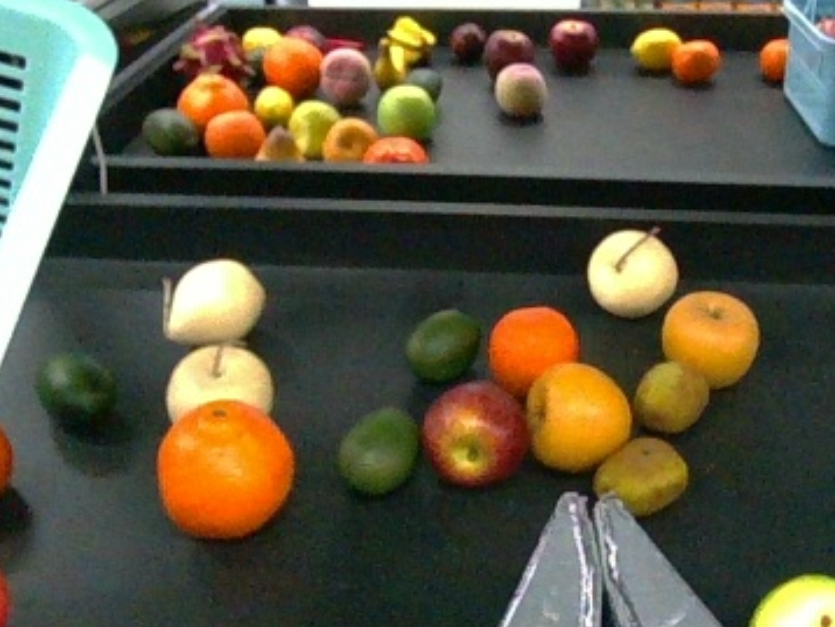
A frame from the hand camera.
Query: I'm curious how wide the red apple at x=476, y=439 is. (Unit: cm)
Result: 8.0
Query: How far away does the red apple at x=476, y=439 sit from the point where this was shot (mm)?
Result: 694
